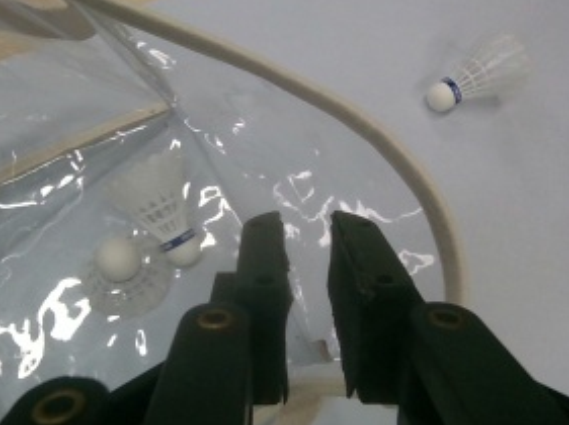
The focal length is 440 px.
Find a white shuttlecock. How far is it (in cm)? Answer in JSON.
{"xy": [495, 69], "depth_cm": 37.6}
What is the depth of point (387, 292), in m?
0.077
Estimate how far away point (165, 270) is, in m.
0.319
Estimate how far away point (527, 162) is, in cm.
41.3
